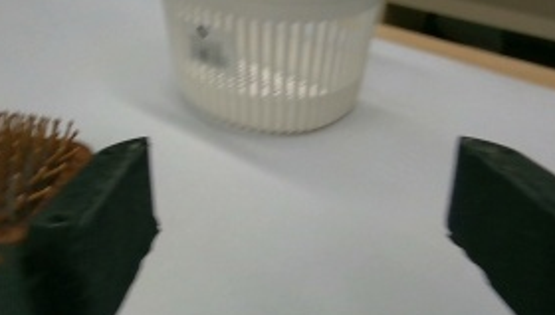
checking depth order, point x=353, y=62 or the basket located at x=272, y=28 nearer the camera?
the basket located at x=272, y=28

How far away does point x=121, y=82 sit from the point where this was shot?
34.7 centimeters

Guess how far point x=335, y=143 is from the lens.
29.5 centimeters

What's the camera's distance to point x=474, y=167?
8.8 centimeters

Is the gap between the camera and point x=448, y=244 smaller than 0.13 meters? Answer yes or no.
no

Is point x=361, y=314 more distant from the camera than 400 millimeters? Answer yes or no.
no

